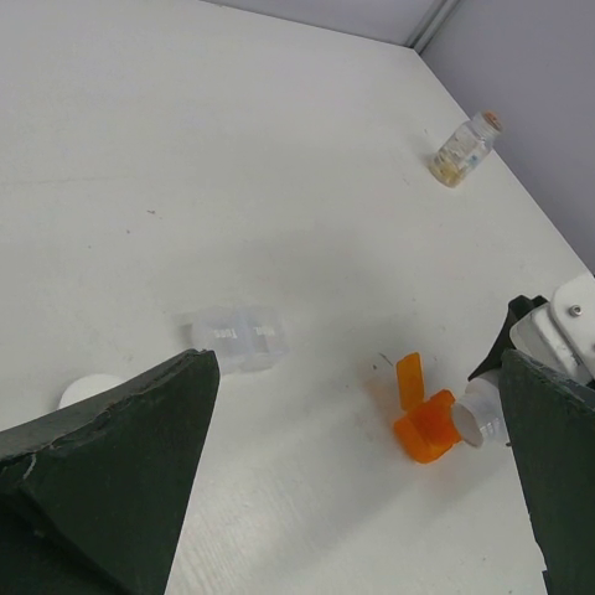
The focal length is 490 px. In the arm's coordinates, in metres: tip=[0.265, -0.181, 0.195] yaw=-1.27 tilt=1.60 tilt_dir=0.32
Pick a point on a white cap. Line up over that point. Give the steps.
White cap: at (476, 414)
Spot straight below the gripper: (188, 516)
Error right in the picture ≈ 0.159 m
Error up in the picture ≈ 0.077 m
Picture right, in the arm's axes = (cos(yaw), sin(yaw)) = (cos(-1.27), sin(-1.27)) = (0.296, -0.955)
Picture up, in the arm's axes = (-sin(yaw), cos(yaw)) = (0.955, 0.296)
Move = error right × picture right + error up × picture up = 0.159 × (0.296, -0.955) + 0.077 × (0.955, 0.296) = (0.121, -0.129) m
Goal = tip + move = (0.265, -0.181) + (0.121, -0.129) = (0.386, -0.310) m
Length of the move = √(0.121² + (-0.129)²) = 0.177 m
Lined up already (within 0.02 m)? 0.177 ≥ 0.02, so no
